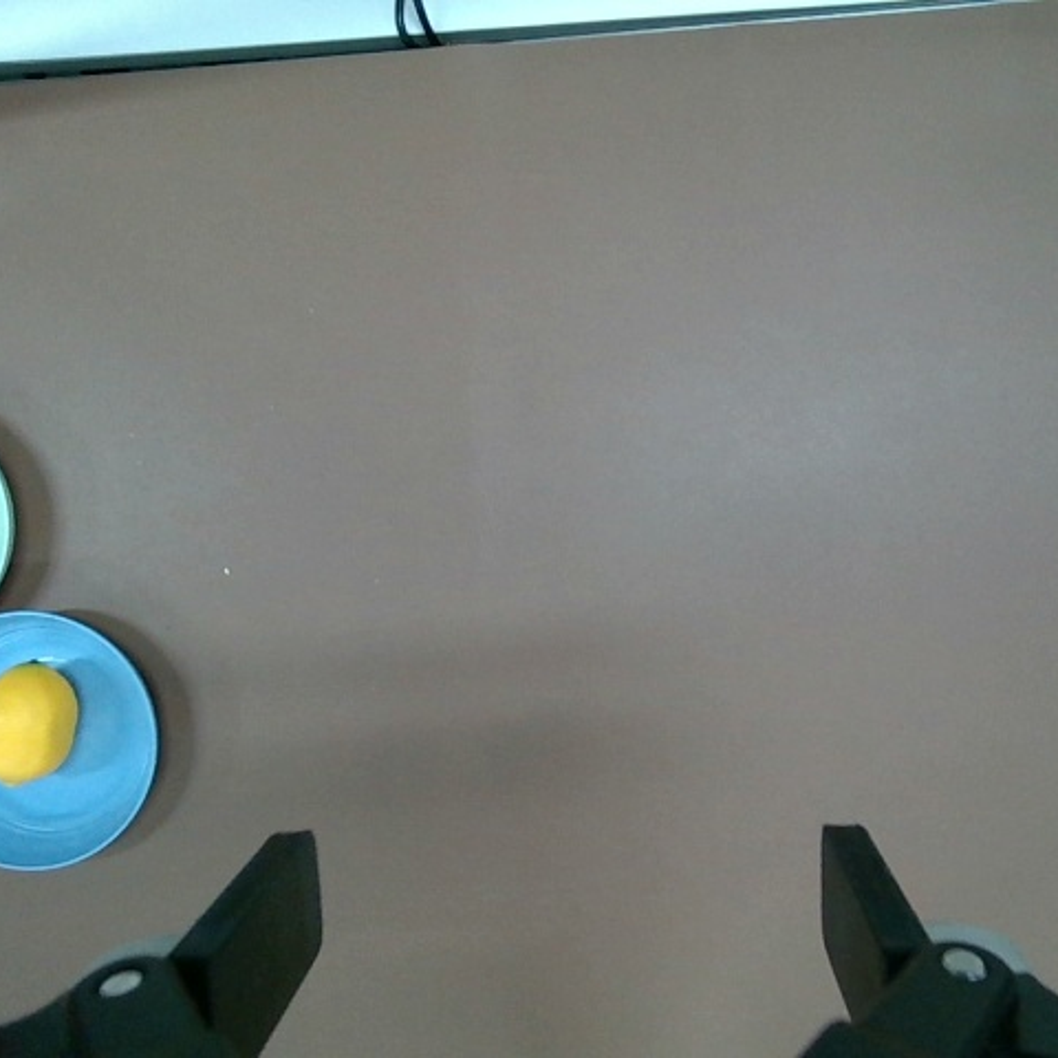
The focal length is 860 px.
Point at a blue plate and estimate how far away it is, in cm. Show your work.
Position in the image: (45, 825)
Edge pixels: (37, 613), (37, 869)
Size in pixels = 869 − 613 = 256 px
True size ≈ 19.7 cm
Distance = focal length × true size ÷ size in pixels = 860 × 19.7 ÷ 256 = 66.2 cm
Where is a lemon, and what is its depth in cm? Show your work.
Position in the image: (27, 715)
Edge pixels: (5, 783), (44, 666)
Size in pixels = √((44 − 5)² + (783 − 666)²) = 123 px
True size ≈ 8.6 cm
Distance = focal length × true size ÷ size in pixels = 860 × 8.6 ÷ 123 = 60.1 cm
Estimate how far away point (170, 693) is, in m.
0.662
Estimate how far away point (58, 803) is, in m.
0.661
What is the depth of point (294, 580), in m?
0.656
